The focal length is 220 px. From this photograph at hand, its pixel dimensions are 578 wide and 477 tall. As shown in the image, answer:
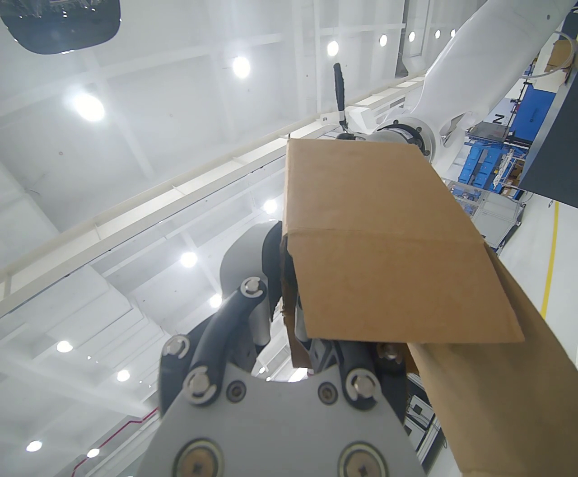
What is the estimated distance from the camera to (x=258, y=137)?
17.641ft

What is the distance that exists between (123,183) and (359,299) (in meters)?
4.99

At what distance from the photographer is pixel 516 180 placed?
165.60 inches

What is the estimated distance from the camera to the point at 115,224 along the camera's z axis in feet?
11.49

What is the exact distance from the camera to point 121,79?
3.17 m

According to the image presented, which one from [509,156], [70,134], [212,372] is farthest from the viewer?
[509,156]

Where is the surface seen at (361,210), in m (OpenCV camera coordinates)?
(0.035, -0.014, 0.095)

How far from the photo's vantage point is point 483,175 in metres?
4.57

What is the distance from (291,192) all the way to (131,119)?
4751 millimetres

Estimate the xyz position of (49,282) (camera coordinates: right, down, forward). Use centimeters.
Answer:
(-337.5, 58.7, 289.8)

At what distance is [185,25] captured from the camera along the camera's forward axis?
3.33 m

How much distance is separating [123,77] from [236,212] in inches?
127.68

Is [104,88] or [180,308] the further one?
[180,308]

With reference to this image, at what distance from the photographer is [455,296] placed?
7.4 cm

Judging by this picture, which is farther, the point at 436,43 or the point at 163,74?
the point at 436,43

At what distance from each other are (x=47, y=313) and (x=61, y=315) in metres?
0.23

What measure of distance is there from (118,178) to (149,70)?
1.90m

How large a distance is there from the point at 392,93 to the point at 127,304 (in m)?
8.97

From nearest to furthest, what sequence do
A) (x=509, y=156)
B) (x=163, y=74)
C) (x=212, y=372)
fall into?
(x=212, y=372) → (x=163, y=74) → (x=509, y=156)

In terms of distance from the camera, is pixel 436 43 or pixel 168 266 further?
pixel 436 43

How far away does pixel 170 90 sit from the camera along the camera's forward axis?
3703 millimetres

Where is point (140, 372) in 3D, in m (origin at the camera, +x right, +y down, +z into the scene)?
(-3.595, 3.323, 5.256)

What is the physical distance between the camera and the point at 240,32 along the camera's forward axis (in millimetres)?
3938
